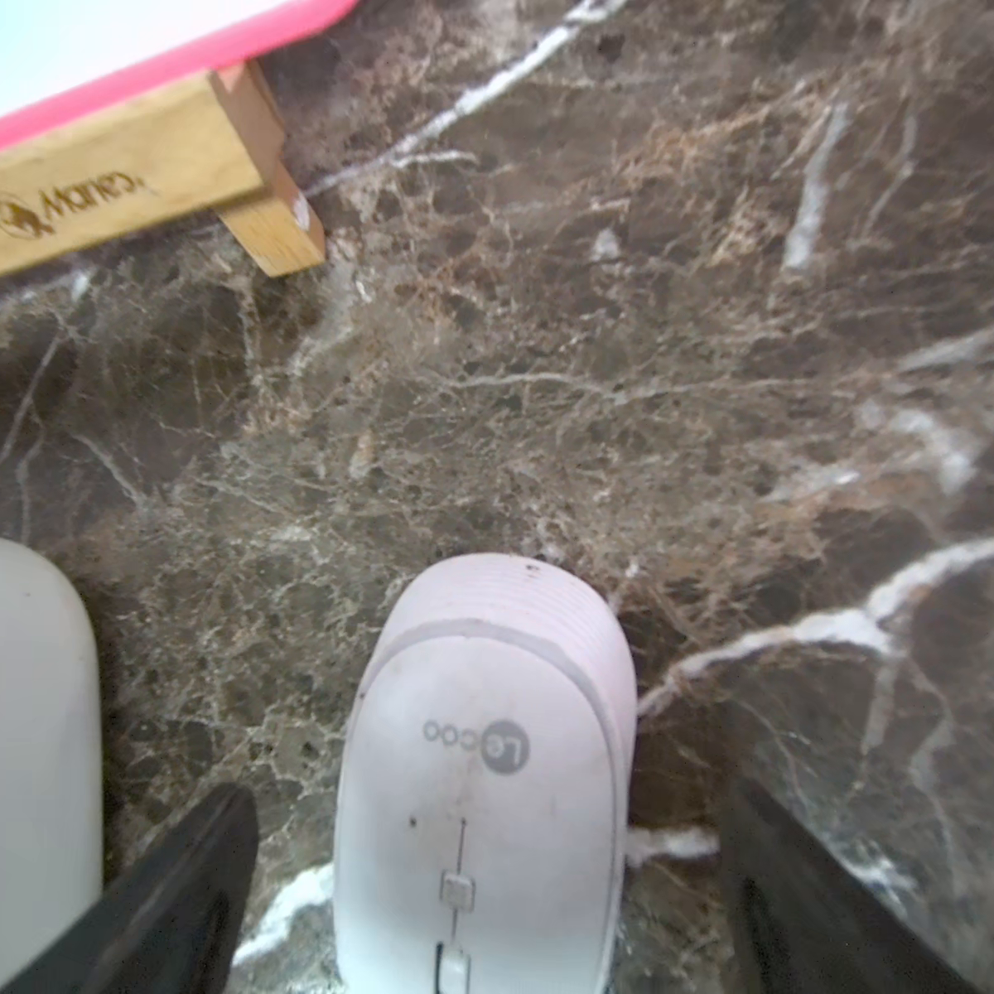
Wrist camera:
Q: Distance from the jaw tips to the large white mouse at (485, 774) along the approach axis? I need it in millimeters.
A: 9 mm.
